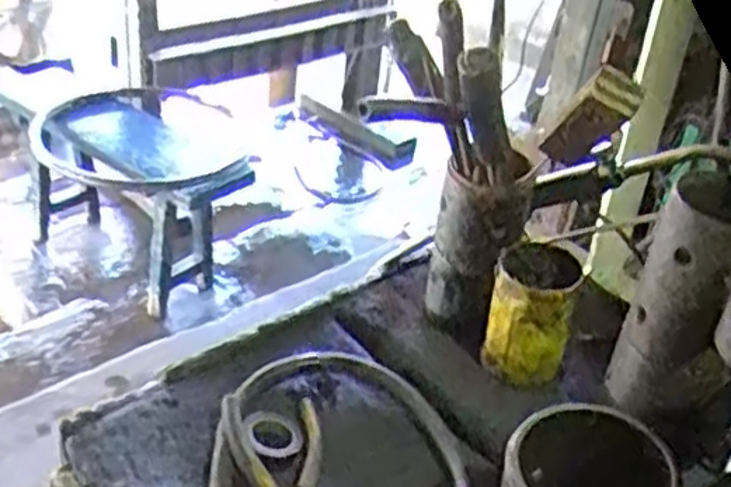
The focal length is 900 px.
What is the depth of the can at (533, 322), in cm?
81.8
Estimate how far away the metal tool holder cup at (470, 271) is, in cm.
83.1
